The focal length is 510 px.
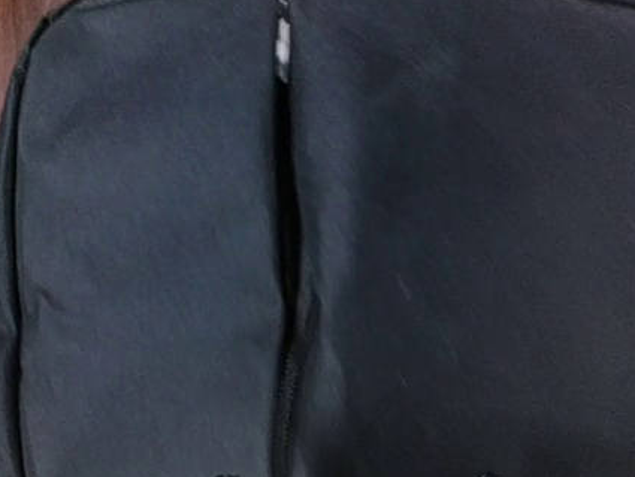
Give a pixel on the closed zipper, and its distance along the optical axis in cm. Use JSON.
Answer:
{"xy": [284, 323], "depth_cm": 14.1}

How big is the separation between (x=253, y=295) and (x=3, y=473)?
0.125m

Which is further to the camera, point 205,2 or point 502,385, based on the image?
point 205,2

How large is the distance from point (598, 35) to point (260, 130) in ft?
0.396

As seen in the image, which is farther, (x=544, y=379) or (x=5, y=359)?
(x=5, y=359)

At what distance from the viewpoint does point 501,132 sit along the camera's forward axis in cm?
14.3

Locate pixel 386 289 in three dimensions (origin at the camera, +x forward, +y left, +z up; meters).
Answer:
(0.139, -0.019, -0.014)

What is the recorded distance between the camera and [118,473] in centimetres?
14.4

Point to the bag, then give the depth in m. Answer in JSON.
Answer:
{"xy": [535, 248], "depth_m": 0.138}

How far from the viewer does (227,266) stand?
14.5 centimetres

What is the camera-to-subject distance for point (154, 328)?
5.80 inches

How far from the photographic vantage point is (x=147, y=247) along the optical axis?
0.151 meters

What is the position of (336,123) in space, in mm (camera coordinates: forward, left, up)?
(144, -5, 33)

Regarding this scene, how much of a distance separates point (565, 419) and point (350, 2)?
147 mm

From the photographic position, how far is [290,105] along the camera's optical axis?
14.8cm

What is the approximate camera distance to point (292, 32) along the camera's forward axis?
0.501 ft

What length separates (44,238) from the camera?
0.160 m

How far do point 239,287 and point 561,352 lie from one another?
0.095m
